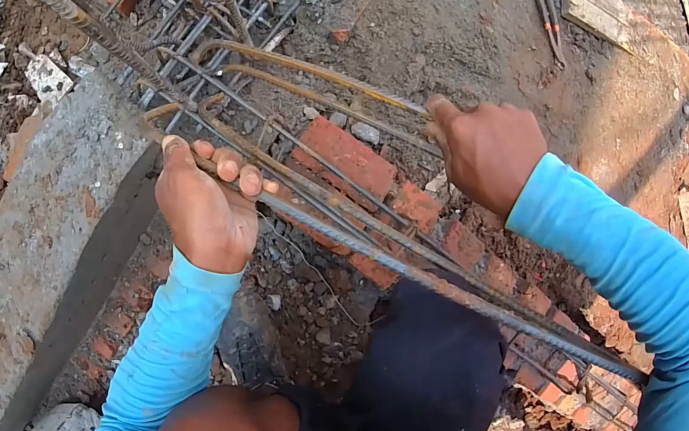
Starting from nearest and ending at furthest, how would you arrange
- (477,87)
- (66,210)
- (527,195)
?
(527,195), (66,210), (477,87)

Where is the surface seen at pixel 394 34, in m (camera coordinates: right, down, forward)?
(0.096, -0.306, 0.583)

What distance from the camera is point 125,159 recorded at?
356 millimetres

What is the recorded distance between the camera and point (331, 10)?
0.522m

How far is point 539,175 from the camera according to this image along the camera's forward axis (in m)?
0.255

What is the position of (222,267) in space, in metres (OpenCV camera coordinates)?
(-0.093, 0.042, 0.276)

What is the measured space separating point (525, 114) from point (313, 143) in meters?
0.348

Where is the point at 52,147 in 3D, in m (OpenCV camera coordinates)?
(-0.347, -0.072, 0.338)

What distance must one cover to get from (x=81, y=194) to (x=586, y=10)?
1013 millimetres

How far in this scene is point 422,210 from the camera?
58.9 centimetres

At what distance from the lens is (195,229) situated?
26.3 cm

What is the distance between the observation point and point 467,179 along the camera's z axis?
288mm

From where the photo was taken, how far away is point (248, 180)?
0.916ft

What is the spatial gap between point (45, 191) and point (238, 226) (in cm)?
27.0

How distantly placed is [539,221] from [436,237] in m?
0.346

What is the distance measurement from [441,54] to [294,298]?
0.504 meters

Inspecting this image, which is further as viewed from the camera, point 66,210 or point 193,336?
point 66,210

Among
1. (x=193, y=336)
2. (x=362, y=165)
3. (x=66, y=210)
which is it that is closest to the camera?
(x=193, y=336)

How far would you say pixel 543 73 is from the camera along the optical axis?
2.177 ft

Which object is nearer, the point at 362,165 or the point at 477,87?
the point at 362,165

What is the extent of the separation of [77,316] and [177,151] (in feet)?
1.191

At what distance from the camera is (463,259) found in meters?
0.608

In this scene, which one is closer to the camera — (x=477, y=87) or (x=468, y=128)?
(x=468, y=128)
